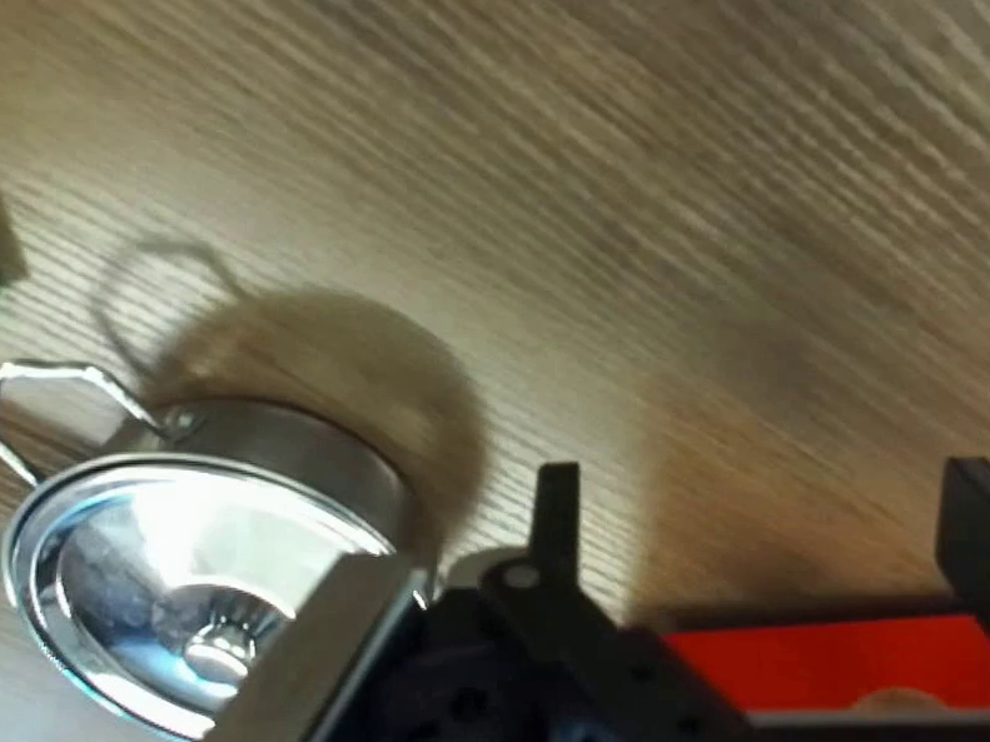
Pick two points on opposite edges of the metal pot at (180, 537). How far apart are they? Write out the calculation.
Real size ≈ 7.6 cm
Edge pixels: (23, 618), (264, 402)
Size in the image = √((264 − 23)² + (618 − 402)²) = 324 px
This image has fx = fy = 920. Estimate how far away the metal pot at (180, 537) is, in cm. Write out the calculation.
Distance from the camera = focal length × real size ÷ size in the image = 920 × 7.6 ÷ 324 = 21.6 cm
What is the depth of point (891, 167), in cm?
17.0
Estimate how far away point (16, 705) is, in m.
0.29
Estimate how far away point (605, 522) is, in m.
0.23
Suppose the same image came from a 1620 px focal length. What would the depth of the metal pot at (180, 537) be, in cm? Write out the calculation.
Distance from the camera = focal length × real size ÷ size in the image = 1620 × 7.6 ÷ 324 = 38.0 cm
